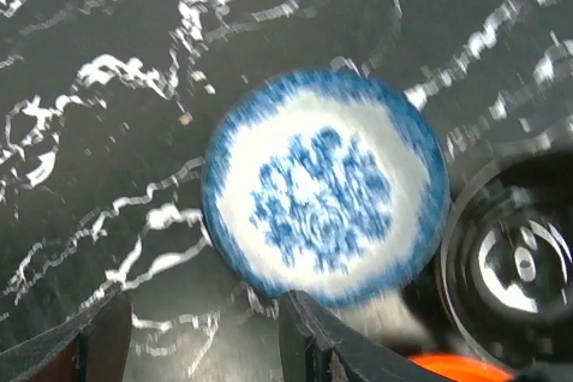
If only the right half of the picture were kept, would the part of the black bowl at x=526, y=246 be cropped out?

no

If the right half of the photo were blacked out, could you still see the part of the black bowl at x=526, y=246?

no

